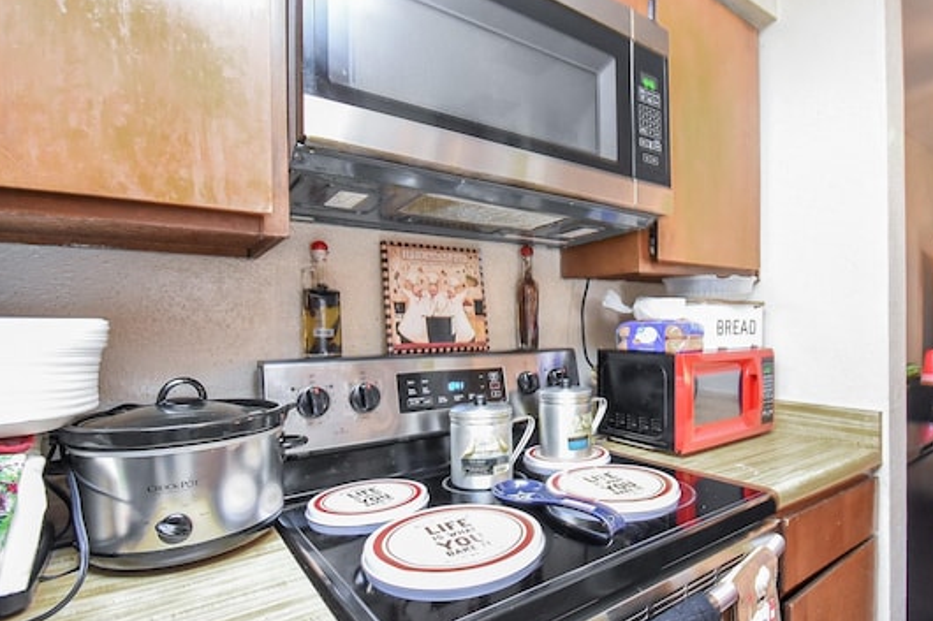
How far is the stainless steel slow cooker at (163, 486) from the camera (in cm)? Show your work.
Endpoints: (57, 438), (301, 438)
Actual size ~ 28.7 cm
Apparent size = 301 - 57 = 244 px
Focal length ~ 500 px
Depth = focal length * actual size / apparent size = 500 * 28.7 / 244 = 58.8 cm
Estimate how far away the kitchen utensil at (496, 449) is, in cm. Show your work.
Endpoints: (480, 396), (480, 491)
Actual size ~ 16.8 cm
Apparent size = 491 - 396 = 95 px
Depth = focal length * actual size / apparent size = 500 * 16.8 / 95 = 88.4 cm
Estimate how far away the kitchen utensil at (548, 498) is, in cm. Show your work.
Endpoints: (496, 484), (625, 525)
Actual size ~ 21.0 cm
Apparent size = sqrt((625 - 496)**2 + (525 - 484)**2) = 135 px
Depth = focal length * actual size / apparent size = 500 * 21.0 / 135 = 77.8 cm
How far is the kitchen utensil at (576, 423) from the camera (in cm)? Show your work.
Endpoints: (572, 385), (572, 460)
Actual size ~ 15.4 cm
Apparent size = 460 - 385 = 75 px
Depth = focal length * actual size / apparent size = 500 * 15.4 / 75 = 102.7 cm
